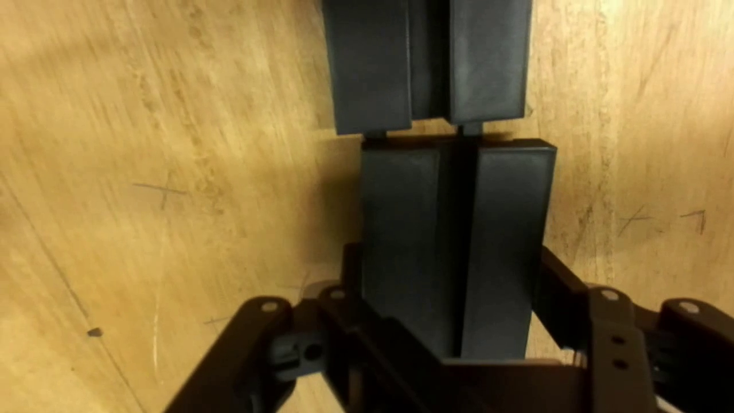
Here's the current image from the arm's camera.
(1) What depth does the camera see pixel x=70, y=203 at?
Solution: 15.9cm
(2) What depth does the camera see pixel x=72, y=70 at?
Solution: 14.1cm
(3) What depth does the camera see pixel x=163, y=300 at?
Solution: 17.9cm
